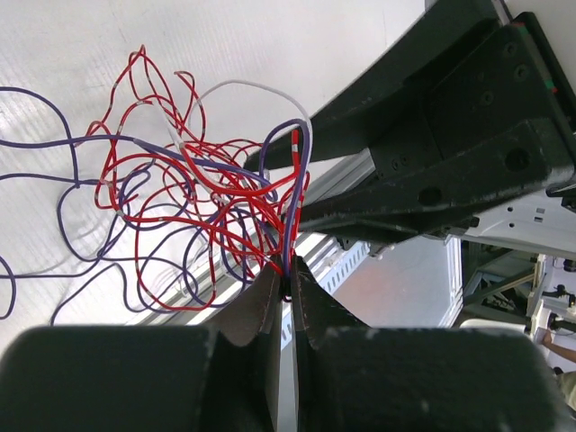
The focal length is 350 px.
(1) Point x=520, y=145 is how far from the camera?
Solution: I'd say 4.4 inches.
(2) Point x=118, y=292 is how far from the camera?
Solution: I'd say 11.3 inches.
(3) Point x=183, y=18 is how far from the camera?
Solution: I'd say 11.2 inches.
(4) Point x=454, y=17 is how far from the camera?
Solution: I'd say 4.9 inches.
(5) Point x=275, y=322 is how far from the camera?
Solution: I'd say 3.7 inches.
